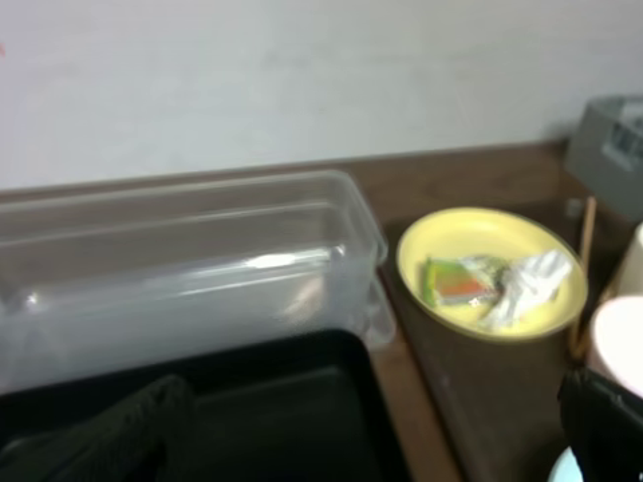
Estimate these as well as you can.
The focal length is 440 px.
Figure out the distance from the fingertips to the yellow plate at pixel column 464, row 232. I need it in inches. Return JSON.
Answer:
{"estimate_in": 17}
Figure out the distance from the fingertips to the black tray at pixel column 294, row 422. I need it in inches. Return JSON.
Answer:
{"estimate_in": 10}
